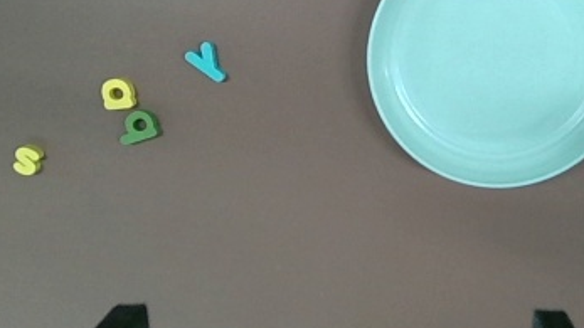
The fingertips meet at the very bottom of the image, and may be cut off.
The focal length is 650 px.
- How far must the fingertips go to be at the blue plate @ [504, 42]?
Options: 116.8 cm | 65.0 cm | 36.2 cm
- 36.2 cm
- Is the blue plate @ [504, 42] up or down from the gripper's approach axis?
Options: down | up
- up
